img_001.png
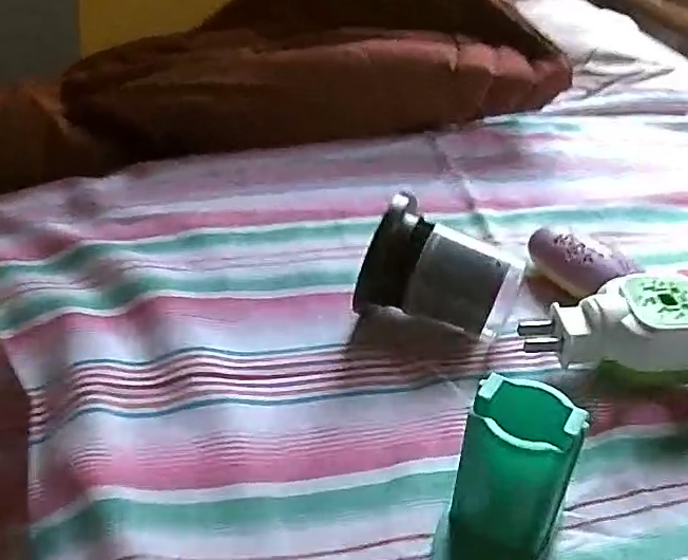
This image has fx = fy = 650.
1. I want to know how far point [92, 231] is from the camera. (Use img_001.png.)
15.0 inches
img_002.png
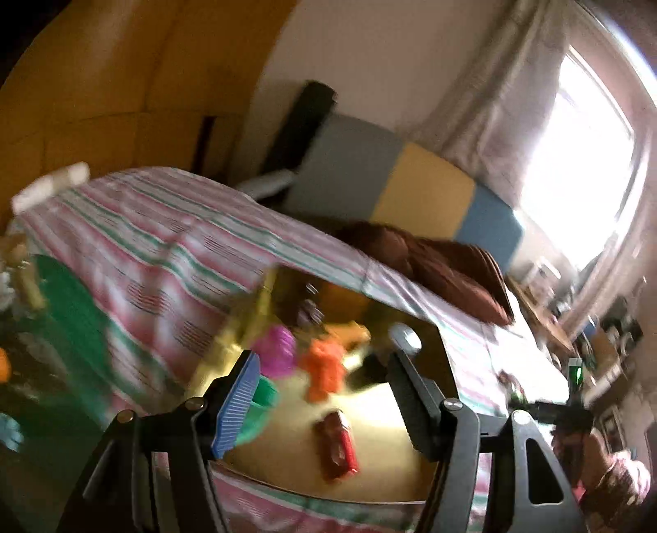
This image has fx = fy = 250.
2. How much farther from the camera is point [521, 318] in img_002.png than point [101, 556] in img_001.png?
21.8 inches
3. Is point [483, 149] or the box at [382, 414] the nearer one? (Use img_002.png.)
the box at [382, 414]
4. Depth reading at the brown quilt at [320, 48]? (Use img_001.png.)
17.9 inches
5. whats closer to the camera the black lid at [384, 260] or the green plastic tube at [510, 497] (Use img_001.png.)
the green plastic tube
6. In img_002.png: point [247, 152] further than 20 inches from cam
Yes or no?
yes
